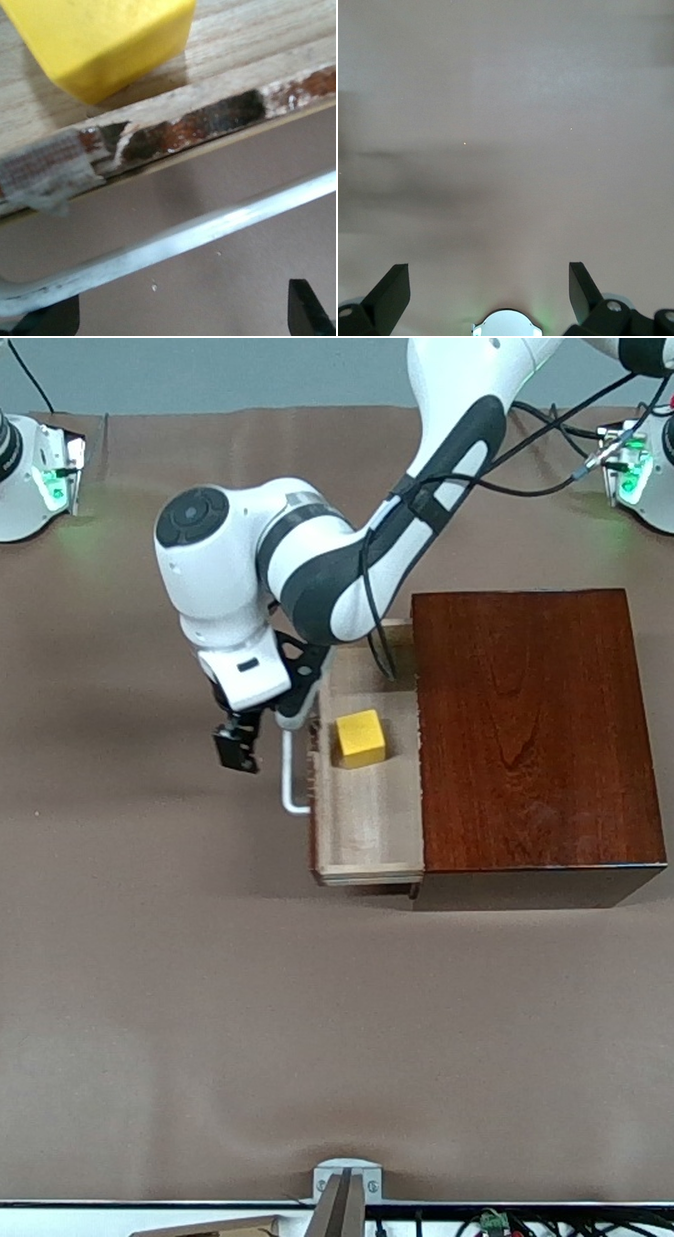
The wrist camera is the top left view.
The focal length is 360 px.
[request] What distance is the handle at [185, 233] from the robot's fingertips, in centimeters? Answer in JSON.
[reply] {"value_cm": 5.3}
